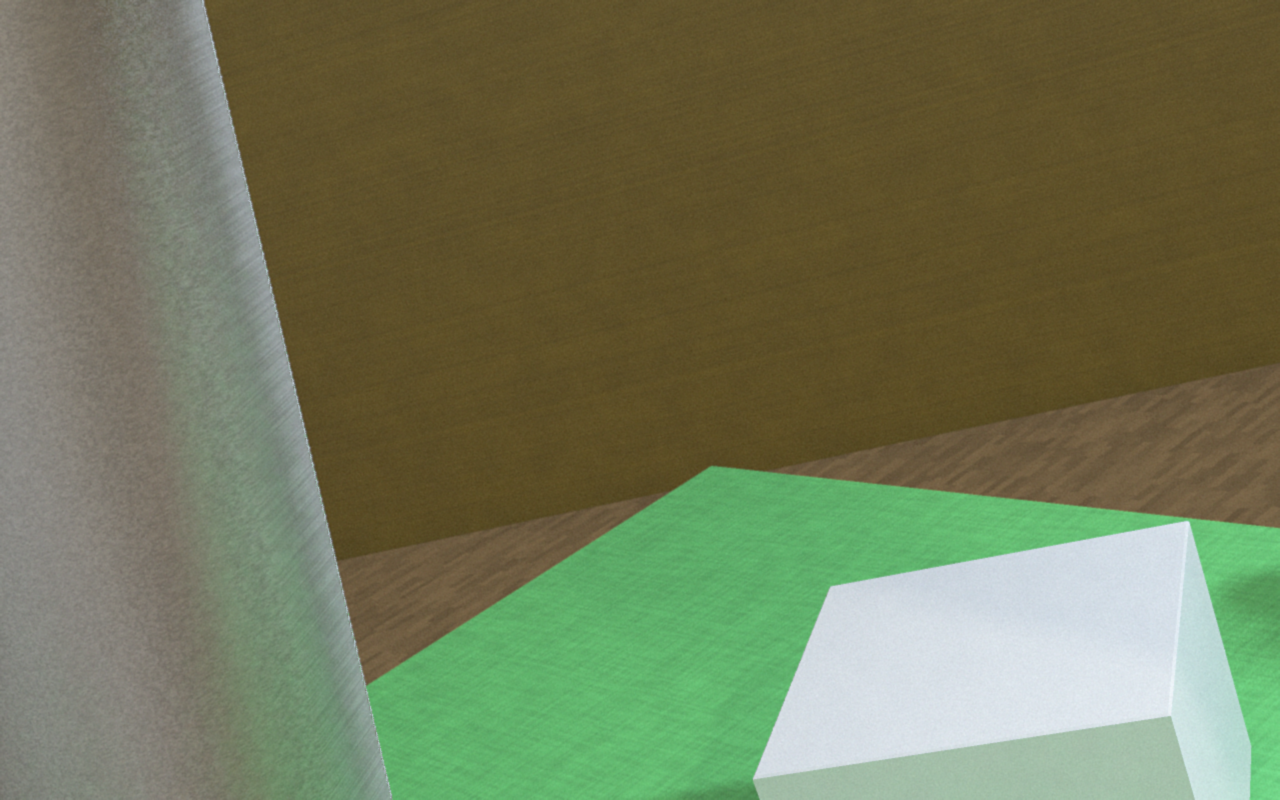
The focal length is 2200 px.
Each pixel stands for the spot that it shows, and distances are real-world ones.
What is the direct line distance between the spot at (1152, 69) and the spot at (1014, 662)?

Looks like 2.72 m.

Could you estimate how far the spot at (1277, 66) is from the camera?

That's 3.26 m.

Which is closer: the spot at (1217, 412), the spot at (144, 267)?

It looks like the spot at (144, 267) is nearer.

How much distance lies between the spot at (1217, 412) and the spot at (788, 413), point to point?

Just about 0.72 m.

